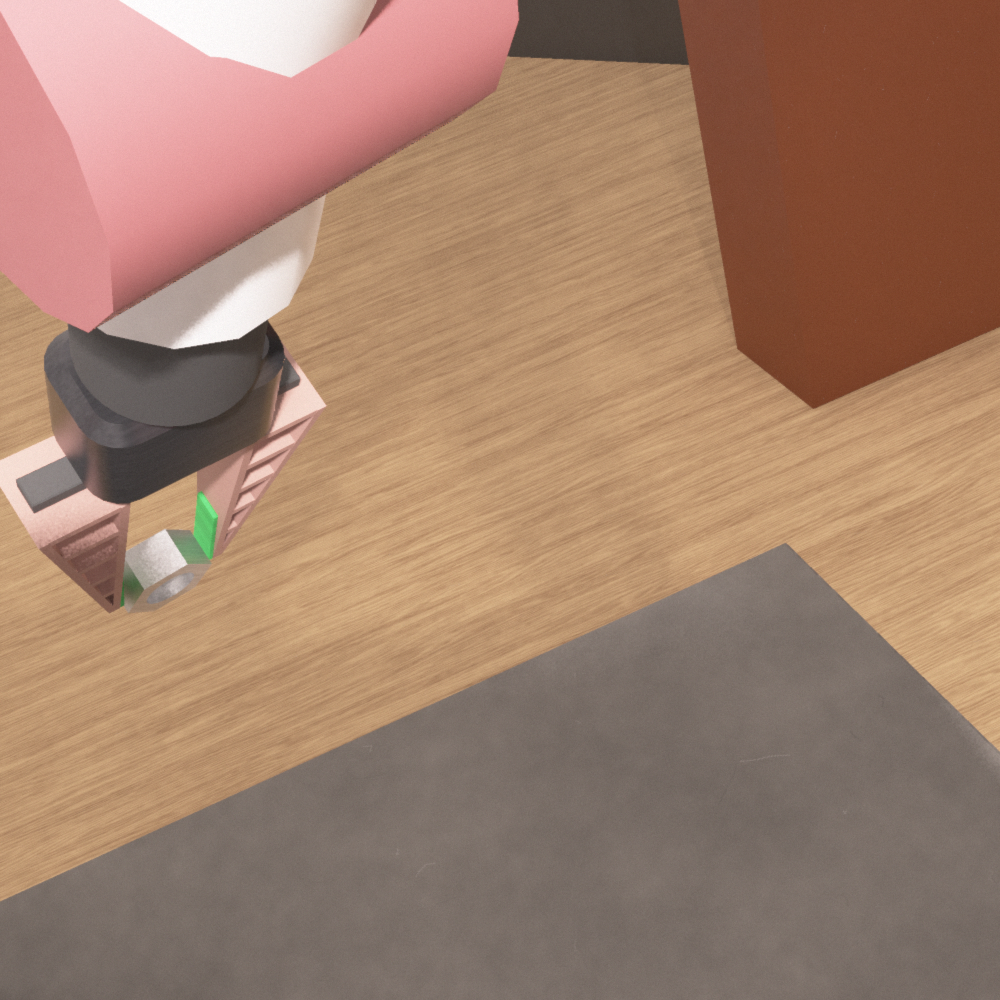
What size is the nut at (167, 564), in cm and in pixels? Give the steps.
Actual size: about 3.3 cm
Endpoints: (124, 590), (199, 545)
Size in pixels = sqrt((199 - 124)^2 + (590 - 545)^2) = 87 px
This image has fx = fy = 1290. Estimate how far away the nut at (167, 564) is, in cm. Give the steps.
Depth = focal length * actual size / size in pixels = 1290 * 3.3 / 87 = 48.9 cm
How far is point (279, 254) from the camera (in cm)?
27.9
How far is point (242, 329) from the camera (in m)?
0.29
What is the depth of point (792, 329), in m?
1.92
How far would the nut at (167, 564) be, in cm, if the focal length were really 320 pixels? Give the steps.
Depth = focal length * actual size / size in pixels = 320 * 3.3 / 87 = 12.1 cm
